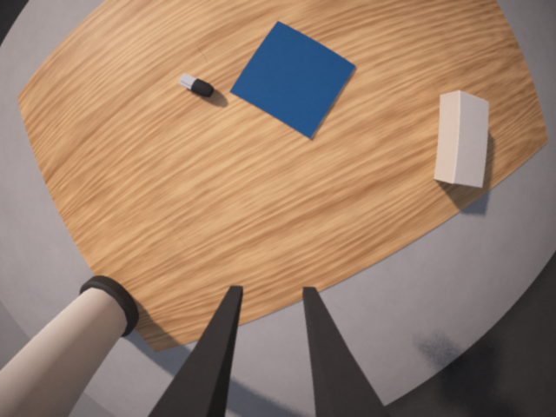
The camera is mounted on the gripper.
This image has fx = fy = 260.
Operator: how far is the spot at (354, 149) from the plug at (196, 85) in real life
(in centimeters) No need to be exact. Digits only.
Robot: 16
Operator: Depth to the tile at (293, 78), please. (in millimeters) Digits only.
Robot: 217
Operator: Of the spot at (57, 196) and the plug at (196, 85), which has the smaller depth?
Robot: plug at (196, 85)
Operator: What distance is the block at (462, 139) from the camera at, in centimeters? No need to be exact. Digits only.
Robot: 20
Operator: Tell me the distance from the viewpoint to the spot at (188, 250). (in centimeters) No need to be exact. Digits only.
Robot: 26
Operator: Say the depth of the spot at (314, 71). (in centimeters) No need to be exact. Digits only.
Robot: 22
